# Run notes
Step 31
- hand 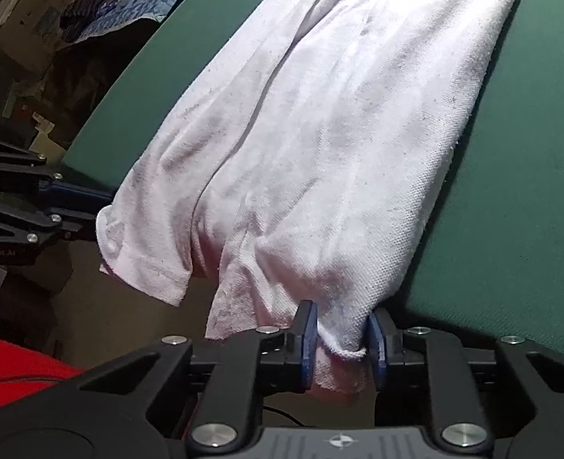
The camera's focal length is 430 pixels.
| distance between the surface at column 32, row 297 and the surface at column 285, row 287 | 2047mm |
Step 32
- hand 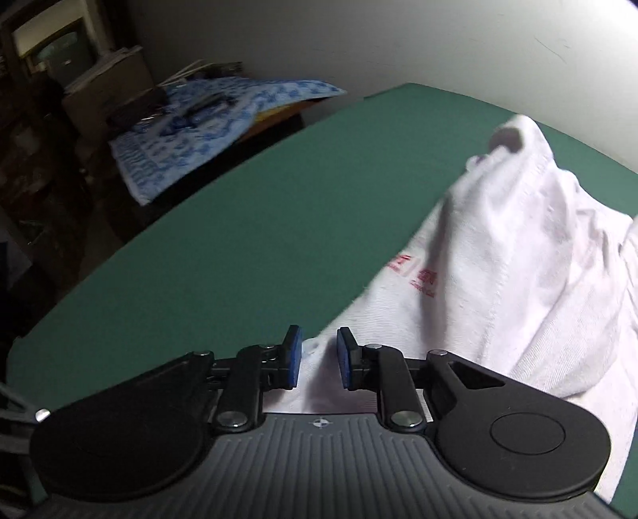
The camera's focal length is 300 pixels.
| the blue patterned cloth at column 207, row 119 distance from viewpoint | 535mm |
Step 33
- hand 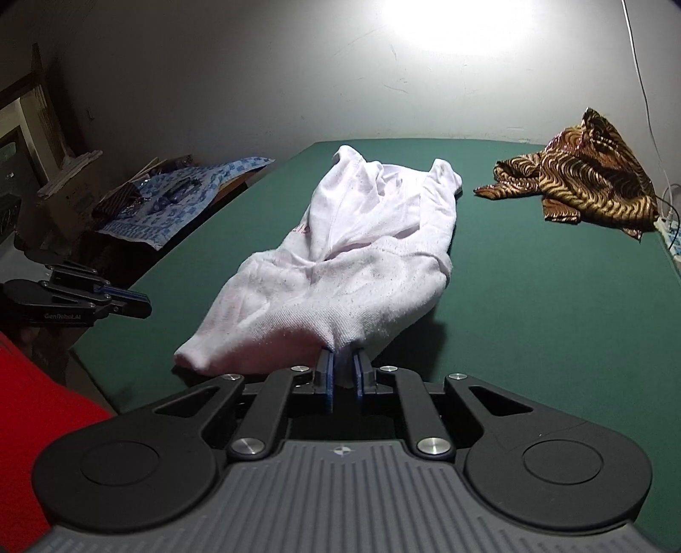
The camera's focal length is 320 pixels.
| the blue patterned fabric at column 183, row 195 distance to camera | 823mm |
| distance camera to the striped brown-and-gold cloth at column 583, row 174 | 356mm |
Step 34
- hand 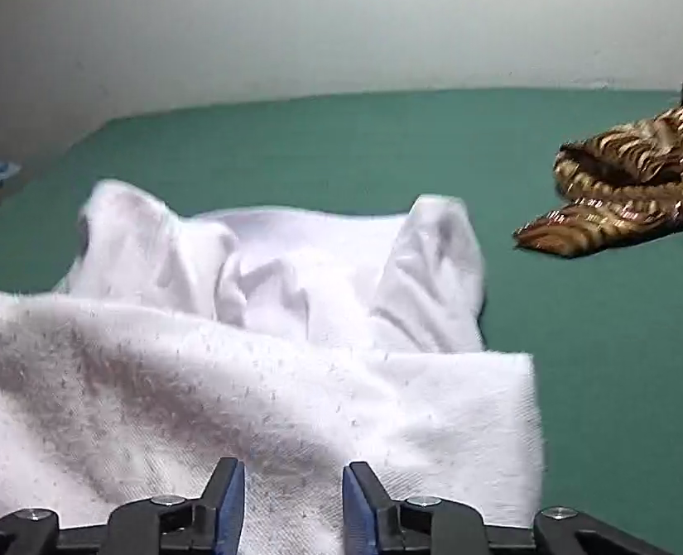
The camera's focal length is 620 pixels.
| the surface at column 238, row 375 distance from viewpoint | 164mm |
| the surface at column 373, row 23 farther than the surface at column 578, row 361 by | 332mm |
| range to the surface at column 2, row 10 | 673mm |
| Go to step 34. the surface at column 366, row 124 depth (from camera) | 554mm |
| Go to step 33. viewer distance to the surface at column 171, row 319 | 382mm |
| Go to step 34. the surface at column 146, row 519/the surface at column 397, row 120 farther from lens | the surface at column 397, row 120 |
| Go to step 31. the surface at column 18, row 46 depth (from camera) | 1147mm |
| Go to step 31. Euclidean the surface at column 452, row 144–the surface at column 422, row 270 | 59mm |
